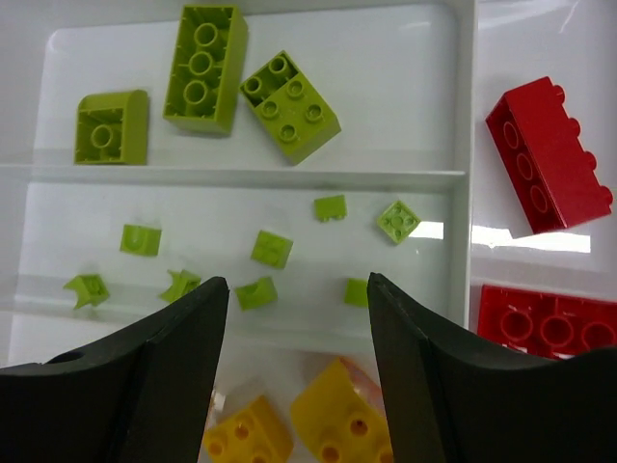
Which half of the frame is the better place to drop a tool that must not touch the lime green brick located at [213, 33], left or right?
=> Right.
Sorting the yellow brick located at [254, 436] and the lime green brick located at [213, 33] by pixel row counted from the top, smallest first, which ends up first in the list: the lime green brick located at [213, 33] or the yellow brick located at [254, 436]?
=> The lime green brick.
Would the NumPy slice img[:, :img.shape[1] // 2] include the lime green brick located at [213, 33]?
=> Yes.
